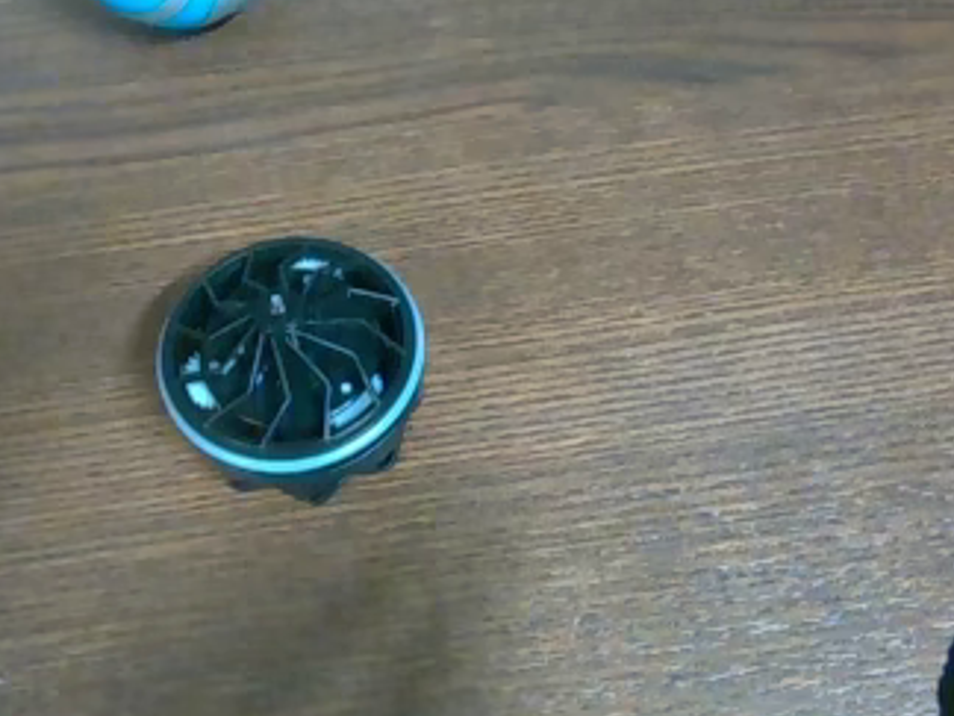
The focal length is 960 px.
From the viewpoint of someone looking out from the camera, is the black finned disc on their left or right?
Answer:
left
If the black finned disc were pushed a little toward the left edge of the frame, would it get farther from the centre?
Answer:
yes
